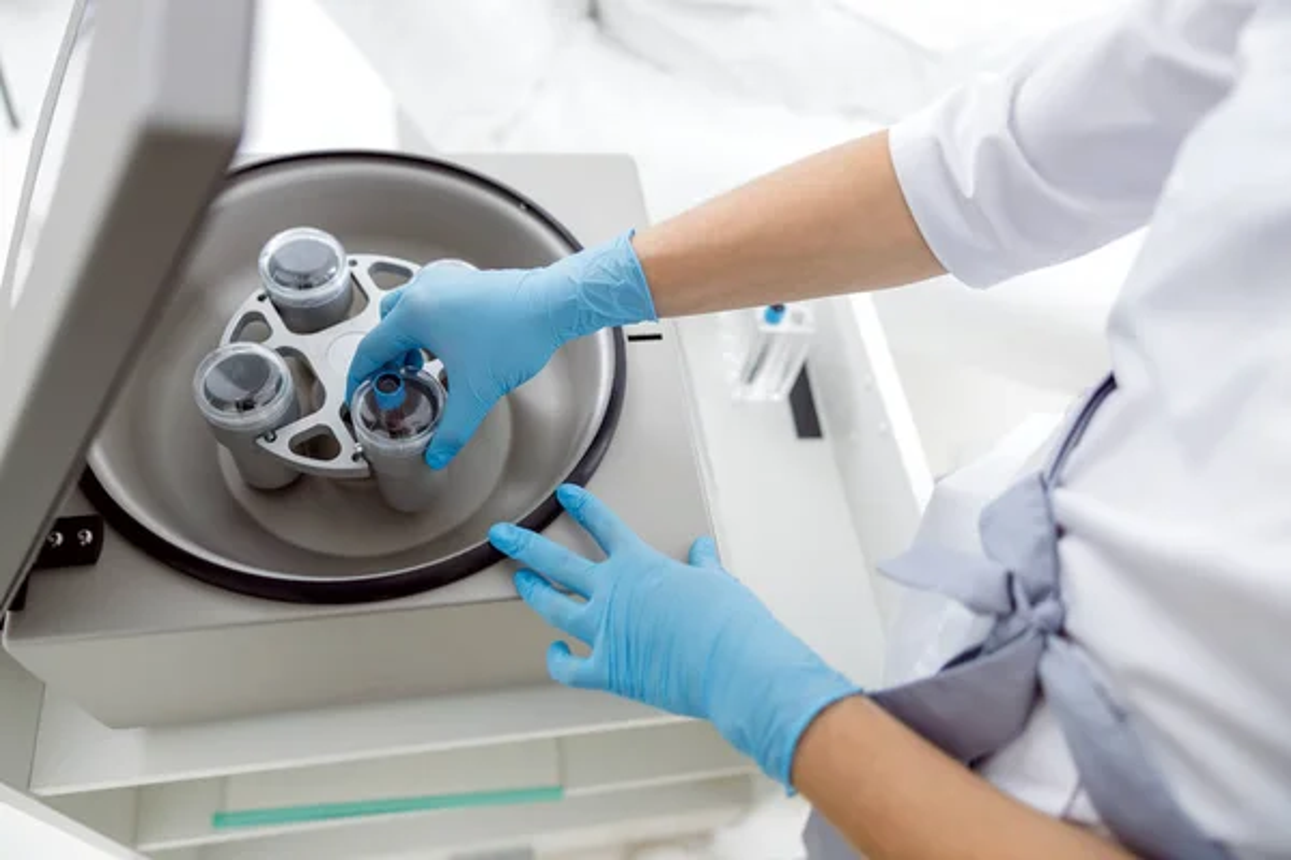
Query: How far is the blue nitrile glove located at x=674, y=635 from where the picture was taken? Roughly is fine.
Result: 81 cm
Query: What's the actual width across the metal rotor holder? Roughly is fine.
Result: 14 cm
Query: Need depth of the metal rotor holder from the camera. Roughly is fine.
Result: 87 cm
